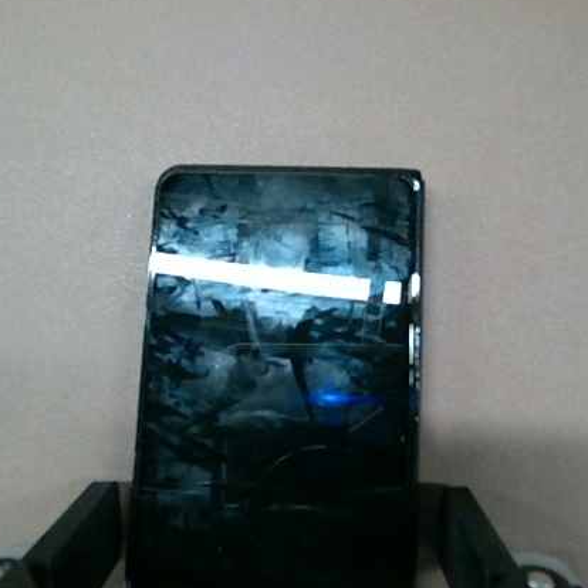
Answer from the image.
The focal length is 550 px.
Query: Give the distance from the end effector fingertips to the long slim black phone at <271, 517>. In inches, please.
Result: 1.1 in.
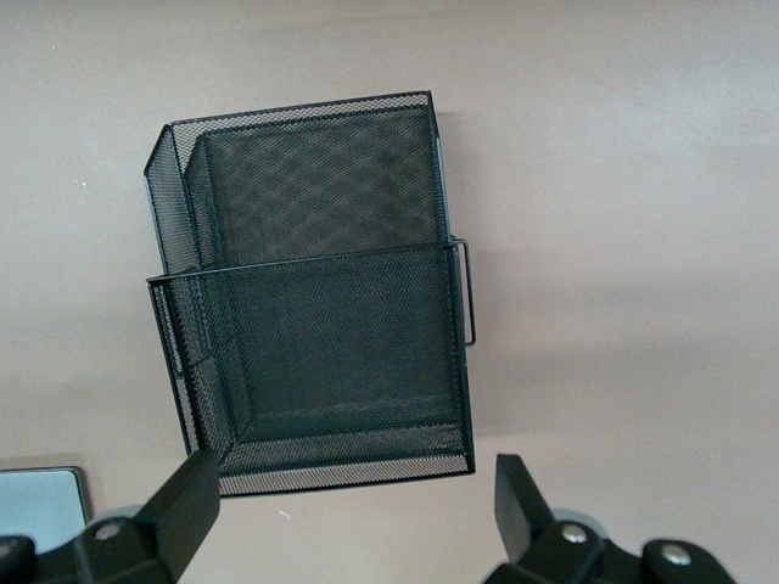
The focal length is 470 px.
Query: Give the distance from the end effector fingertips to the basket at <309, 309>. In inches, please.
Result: 14.6 in.
